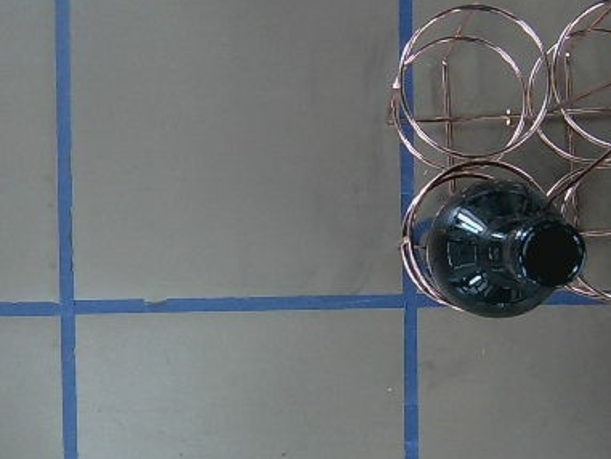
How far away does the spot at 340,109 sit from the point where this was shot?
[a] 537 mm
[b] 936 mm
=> a
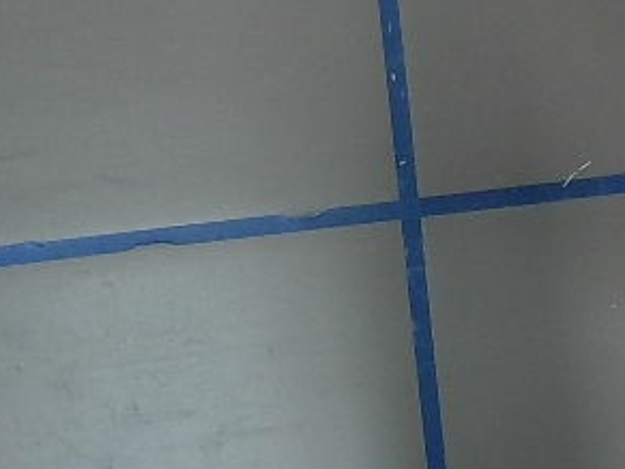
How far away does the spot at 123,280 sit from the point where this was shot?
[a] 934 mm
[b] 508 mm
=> b
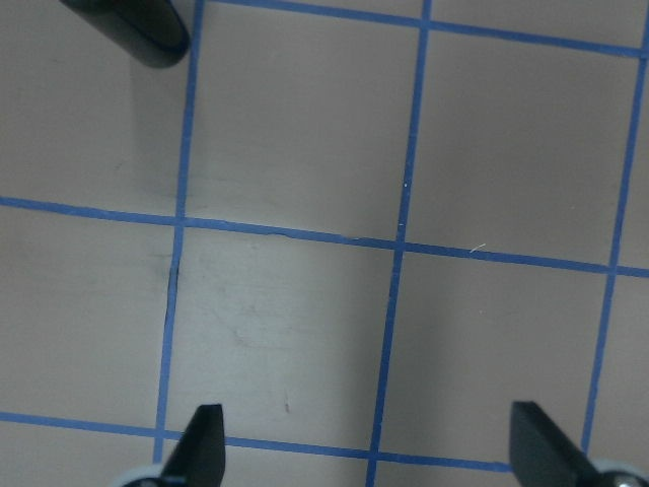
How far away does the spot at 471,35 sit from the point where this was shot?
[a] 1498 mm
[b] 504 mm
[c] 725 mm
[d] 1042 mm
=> b
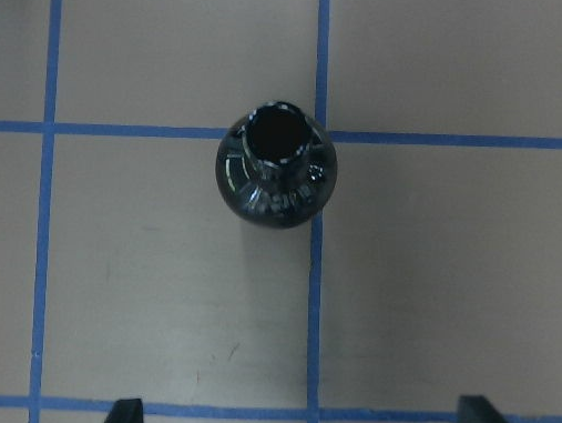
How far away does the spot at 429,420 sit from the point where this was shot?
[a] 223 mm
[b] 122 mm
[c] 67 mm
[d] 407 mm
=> d
